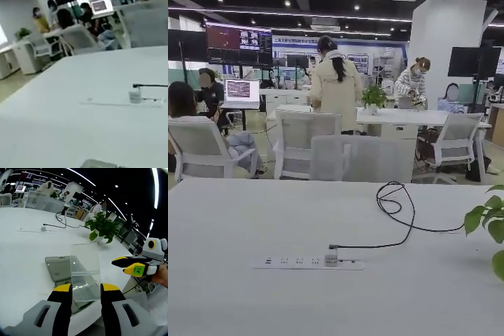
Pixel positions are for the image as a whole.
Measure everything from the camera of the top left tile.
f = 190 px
Query: Does the surface at (26, 43) sit beyond the 3 m mark from the camera? Answer in JSON.
Result: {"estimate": true}
Query: What distance is the surface at (80, 107) from the camera at? (in meters) Answer in JSON.
Result: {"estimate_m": 0.63}
Query: Answer this for the image: the surface at (1, 61) closer to the camera than the surface at (86, 50)? Answer in JSON.
Result: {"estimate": false}
